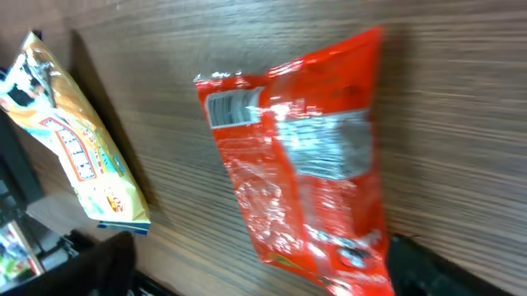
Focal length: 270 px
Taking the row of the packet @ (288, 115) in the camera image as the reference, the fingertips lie below it.
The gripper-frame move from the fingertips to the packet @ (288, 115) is 13 mm to the right, 33 mm up and 48 mm forward.
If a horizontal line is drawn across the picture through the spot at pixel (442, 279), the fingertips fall above it.
